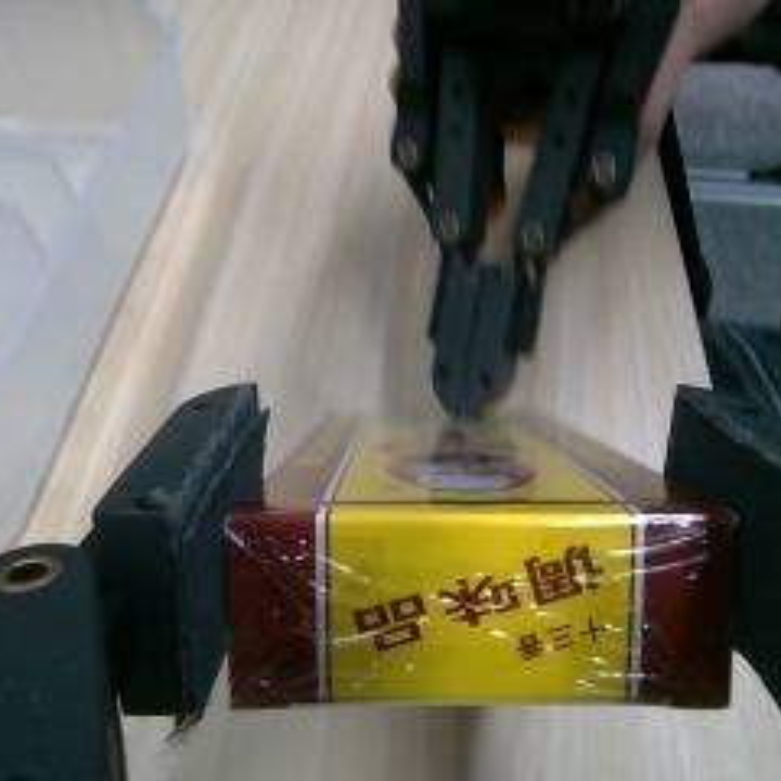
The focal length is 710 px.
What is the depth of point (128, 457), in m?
0.209
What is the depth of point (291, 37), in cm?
36.6
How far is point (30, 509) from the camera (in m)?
0.197
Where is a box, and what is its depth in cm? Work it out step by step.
Position in the image: (473, 561)
Endpoints: (229, 560), (730, 563)
Span in the image = √((730 - 229)² + (563 - 560)²) = 501 px
Physical span ≈ 5.3 cm
Depth = focal length × physical span / span in the image = 710 × 5.3 / 501 = 7.5 cm
